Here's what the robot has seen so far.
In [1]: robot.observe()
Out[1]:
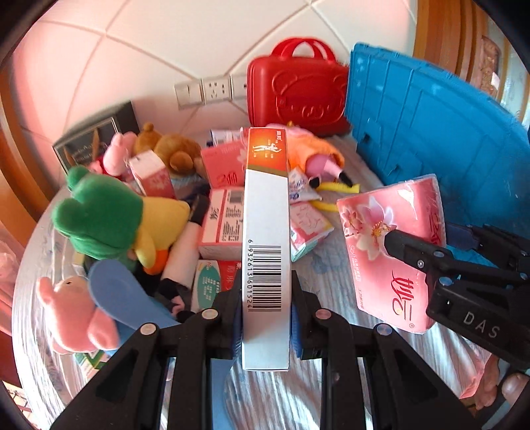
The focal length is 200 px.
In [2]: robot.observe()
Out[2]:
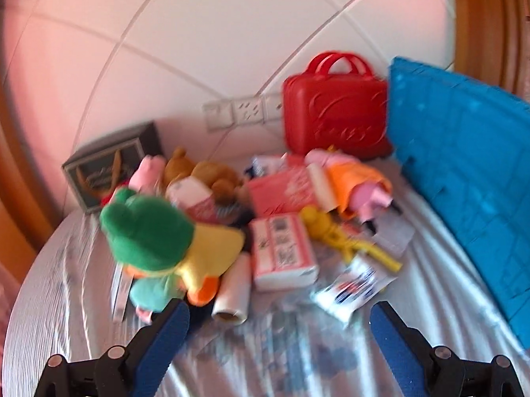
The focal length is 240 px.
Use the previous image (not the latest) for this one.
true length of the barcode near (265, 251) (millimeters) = 30
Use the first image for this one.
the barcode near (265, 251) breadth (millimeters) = 14
